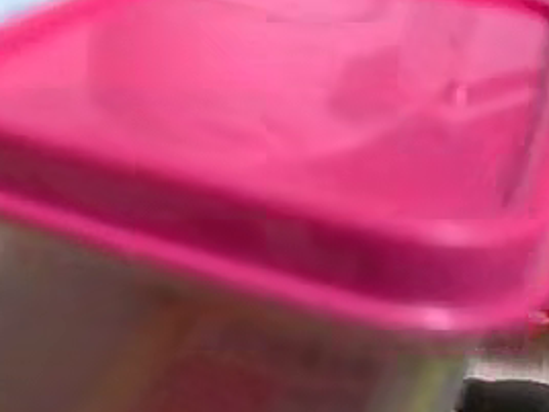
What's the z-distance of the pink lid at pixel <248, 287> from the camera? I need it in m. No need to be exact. 0.07 m
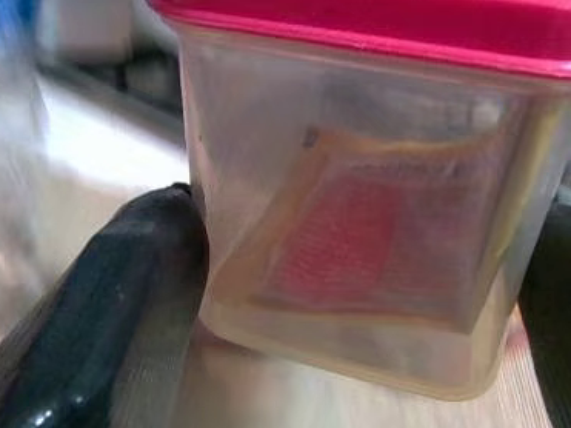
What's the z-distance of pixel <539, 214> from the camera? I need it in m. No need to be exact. 0.08 m
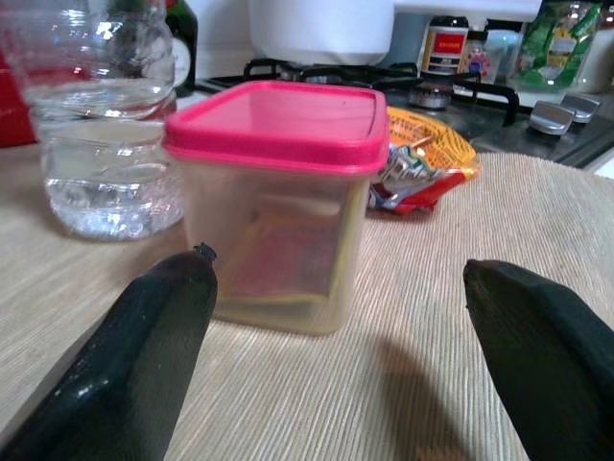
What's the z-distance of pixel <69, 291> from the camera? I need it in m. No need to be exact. 0.14 m
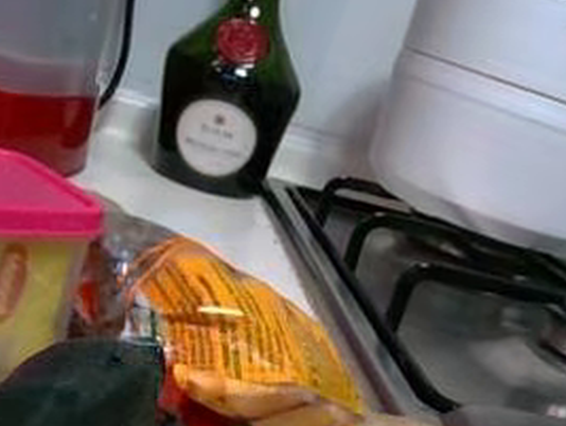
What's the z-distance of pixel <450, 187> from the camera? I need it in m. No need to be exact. 0.55 m
